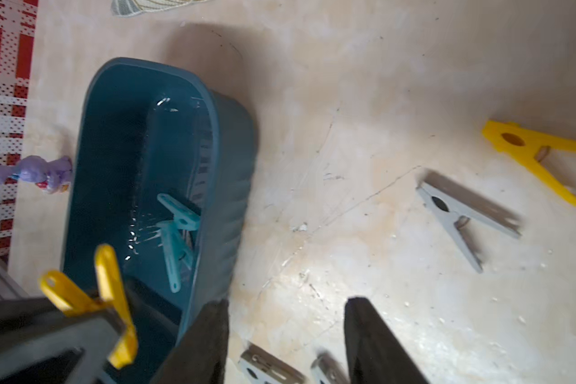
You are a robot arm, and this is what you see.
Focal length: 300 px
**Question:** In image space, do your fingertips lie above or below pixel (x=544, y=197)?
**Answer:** below

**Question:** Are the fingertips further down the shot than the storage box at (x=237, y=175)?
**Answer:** yep

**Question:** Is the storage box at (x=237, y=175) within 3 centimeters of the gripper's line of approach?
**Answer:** nope

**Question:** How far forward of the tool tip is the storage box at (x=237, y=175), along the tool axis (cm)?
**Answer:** 13.5 centimeters

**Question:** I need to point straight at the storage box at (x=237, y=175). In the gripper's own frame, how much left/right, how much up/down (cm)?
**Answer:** left by 3.8 centimeters / down by 2.9 centimeters

